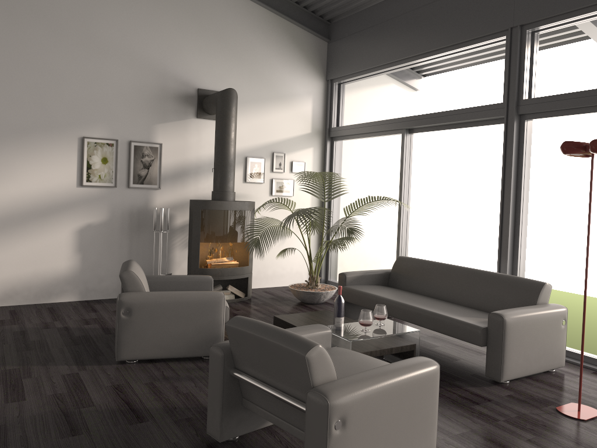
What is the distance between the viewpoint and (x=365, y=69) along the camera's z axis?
22.9 ft

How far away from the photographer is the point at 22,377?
3.65 meters

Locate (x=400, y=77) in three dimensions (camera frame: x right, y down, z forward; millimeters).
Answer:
(1676, -2077, 8513)

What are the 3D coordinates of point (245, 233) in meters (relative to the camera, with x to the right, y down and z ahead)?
(-0.65, 0.37, 6.41)

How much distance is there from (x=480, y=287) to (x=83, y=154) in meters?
4.56

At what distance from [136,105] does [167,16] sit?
1.21 meters

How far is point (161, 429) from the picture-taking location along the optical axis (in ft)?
9.66

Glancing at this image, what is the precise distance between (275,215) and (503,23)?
151 inches

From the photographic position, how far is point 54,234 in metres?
5.91

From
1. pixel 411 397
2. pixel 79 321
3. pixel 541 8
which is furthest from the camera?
pixel 79 321

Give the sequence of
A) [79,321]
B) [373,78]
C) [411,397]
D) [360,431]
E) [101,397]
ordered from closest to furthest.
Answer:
[360,431] < [411,397] < [101,397] < [79,321] < [373,78]

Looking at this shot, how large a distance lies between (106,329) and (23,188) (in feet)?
6.54

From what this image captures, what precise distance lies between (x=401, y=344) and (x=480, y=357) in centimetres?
102

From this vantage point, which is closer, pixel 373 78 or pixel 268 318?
pixel 268 318

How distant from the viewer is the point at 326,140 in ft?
25.3

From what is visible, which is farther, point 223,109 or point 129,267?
point 223,109

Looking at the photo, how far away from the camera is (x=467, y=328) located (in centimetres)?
402

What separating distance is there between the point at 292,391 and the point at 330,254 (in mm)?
5354

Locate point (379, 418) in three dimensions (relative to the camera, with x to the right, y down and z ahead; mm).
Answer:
(370, 976, 2353)

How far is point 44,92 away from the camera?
19.0 ft

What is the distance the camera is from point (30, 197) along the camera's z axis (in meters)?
5.77

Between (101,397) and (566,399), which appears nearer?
(101,397)

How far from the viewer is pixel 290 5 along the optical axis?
24.2 ft
